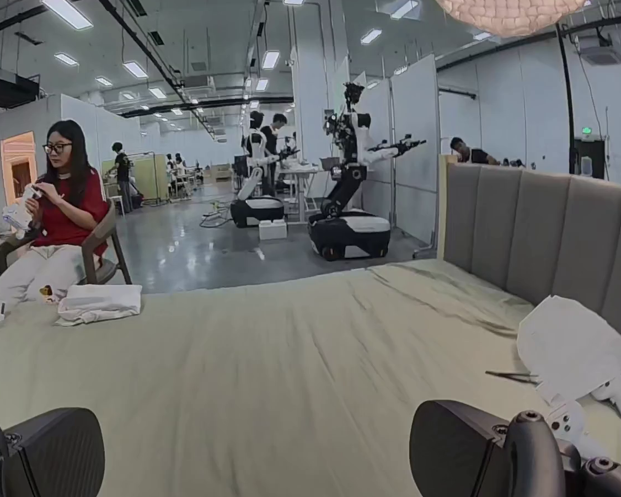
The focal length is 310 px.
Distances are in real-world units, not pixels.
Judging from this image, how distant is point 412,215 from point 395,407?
2865mm

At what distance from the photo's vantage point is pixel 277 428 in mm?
405

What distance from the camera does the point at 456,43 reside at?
6213mm

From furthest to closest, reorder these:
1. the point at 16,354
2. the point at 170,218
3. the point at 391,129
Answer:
the point at 170,218
the point at 391,129
the point at 16,354

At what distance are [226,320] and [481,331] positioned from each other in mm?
596

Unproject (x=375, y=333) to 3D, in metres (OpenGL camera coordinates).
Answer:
(0.144, -0.182, -0.661)

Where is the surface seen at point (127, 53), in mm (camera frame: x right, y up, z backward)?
(-3863, 4442, -5274)

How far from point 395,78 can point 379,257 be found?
1.922m

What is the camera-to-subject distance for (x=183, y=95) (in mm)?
6510

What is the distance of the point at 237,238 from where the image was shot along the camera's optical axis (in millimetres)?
3547

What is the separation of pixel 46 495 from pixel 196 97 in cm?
800.1

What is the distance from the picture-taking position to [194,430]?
1.268 ft

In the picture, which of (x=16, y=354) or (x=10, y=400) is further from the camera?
(x=16, y=354)

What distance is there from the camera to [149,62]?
595.2 cm

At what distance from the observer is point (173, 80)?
650.8cm

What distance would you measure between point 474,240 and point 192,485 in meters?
0.968

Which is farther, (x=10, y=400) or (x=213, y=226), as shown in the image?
(x=213, y=226)

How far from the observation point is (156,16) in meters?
4.939

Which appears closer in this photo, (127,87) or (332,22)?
(332,22)

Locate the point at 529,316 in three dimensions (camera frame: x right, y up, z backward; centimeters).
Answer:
(46.4, -13.4, -55.4)

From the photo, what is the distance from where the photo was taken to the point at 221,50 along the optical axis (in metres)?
6.426

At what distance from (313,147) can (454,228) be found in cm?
497.6

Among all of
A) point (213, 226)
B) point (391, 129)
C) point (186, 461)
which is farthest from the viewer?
point (213, 226)
